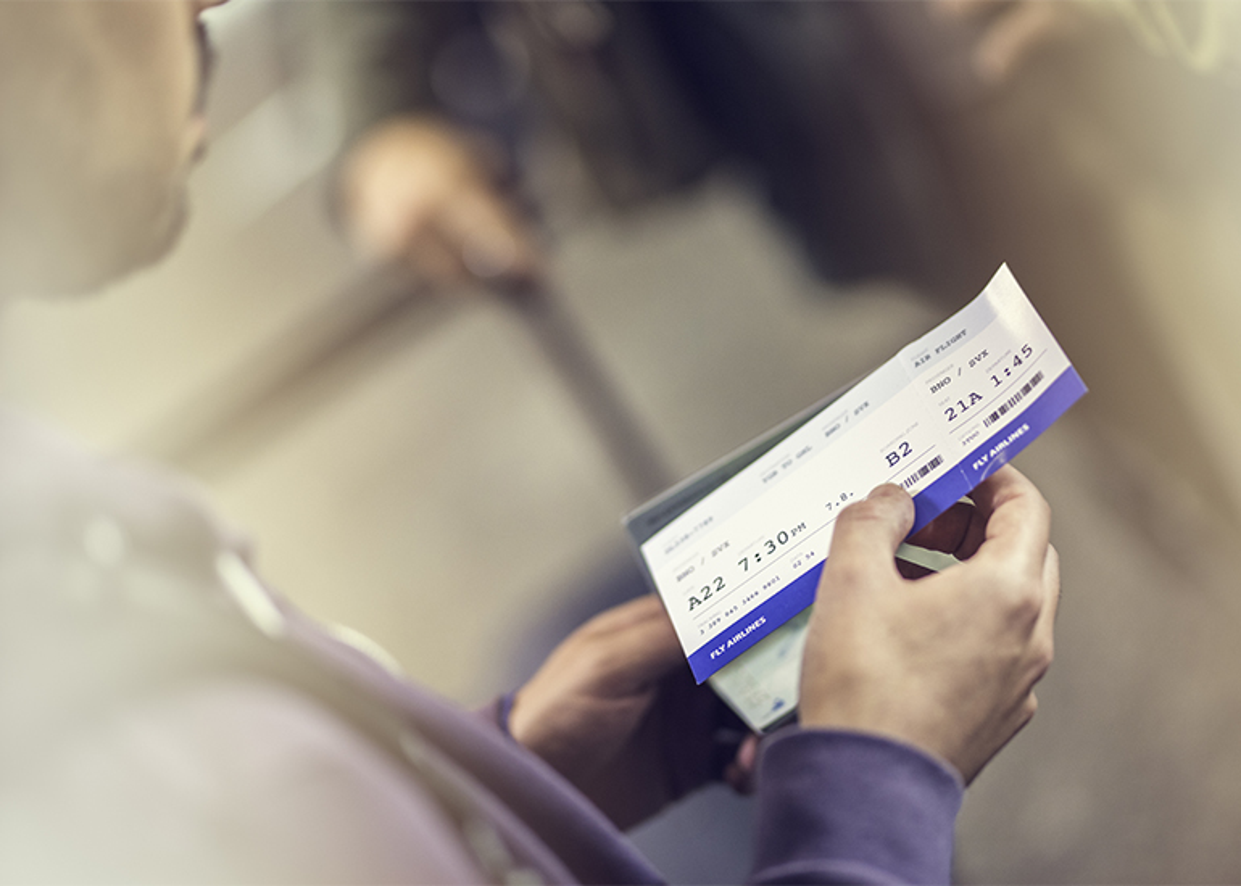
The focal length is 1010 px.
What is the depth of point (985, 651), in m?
0.384
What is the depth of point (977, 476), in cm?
38.4
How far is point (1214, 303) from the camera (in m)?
0.507
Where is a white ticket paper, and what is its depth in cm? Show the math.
Location: (845, 455)
Edges: (664, 603), (1048, 332)
Span in the image = sqrt((1048 - 664)^2 + (603 - 332)^2) = 470 px
Actual span: about 18.5 cm
Depth = focal length * actual span / span in the image = 1010 * 18.5 / 470 = 39.8 cm
